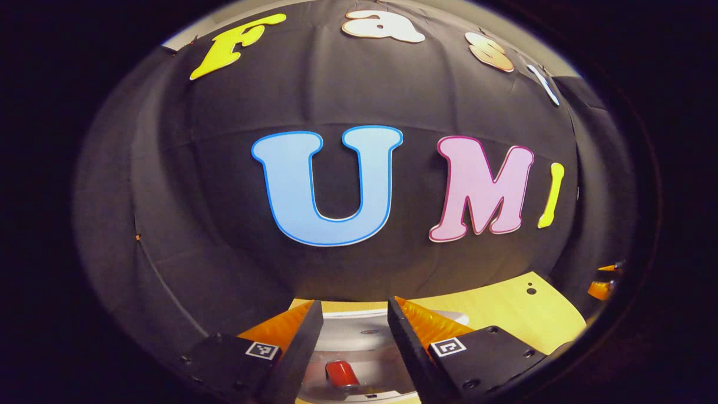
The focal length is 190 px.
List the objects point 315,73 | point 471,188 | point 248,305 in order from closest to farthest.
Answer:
point 315,73 < point 471,188 < point 248,305

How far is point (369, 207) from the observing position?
0.439 meters

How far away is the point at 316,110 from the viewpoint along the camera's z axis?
364 millimetres

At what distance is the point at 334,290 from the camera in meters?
0.533

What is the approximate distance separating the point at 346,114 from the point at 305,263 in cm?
44.7

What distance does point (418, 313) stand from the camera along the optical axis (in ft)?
0.344

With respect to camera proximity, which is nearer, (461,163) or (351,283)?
(461,163)

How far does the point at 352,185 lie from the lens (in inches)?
16.57

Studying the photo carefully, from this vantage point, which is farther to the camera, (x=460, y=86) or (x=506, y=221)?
(x=506, y=221)

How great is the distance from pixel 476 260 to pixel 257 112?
2.654 ft

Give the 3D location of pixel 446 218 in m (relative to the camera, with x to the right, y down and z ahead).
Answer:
(0.232, 0.046, 0.457)

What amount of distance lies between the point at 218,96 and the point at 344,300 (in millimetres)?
809

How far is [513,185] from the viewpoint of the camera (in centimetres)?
42.3

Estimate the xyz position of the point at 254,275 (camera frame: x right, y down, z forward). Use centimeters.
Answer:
(-33.5, 26.5, 49.7)

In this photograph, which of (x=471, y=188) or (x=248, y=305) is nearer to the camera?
(x=471, y=188)

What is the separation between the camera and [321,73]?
0.338 m

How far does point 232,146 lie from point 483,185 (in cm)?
64.6

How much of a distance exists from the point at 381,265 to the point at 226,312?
63.2 centimetres

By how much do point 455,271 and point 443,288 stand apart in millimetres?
95

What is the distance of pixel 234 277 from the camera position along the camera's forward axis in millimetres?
481

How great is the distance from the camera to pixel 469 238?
0.490 meters

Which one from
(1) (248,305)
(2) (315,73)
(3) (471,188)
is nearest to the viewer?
(2) (315,73)

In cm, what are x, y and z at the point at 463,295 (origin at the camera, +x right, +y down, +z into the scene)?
(42.3, 41.3, 57.8)
